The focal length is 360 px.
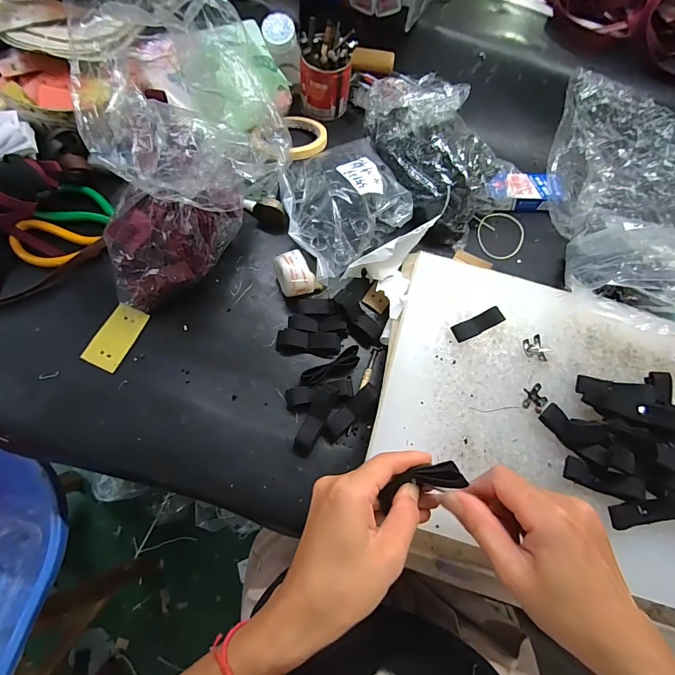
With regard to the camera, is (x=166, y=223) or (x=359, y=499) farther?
(x=166, y=223)

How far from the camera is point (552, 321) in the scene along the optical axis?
37.1 centimetres

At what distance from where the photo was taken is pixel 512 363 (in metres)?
0.354

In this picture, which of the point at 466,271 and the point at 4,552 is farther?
the point at 4,552

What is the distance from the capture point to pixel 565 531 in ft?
0.677

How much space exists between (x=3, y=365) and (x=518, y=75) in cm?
68.8

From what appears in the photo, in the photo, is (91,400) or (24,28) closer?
(91,400)

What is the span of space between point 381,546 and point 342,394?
0.159m

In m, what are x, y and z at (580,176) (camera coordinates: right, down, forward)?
(0.320, -0.212, 0.481)

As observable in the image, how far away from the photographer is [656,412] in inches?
12.33

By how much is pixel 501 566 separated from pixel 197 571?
36.30 inches

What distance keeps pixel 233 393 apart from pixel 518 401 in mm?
273

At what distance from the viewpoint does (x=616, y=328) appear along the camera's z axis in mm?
378

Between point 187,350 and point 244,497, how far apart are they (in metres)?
0.155

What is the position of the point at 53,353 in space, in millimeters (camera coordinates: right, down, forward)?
(-279, 16, 357)

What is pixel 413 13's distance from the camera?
45.0cm

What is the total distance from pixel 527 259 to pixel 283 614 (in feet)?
1.445

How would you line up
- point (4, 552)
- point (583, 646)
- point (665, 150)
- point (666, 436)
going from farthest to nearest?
point (4, 552) > point (665, 150) > point (666, 436) > point (583, 646)

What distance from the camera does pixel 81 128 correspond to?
10.06 inches

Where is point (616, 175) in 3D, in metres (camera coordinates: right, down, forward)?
(0.373, -0.216, 0.487)

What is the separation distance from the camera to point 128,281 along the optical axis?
354 mm

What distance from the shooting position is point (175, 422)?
0.350 meters

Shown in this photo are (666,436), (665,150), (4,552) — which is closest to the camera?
(666,436)
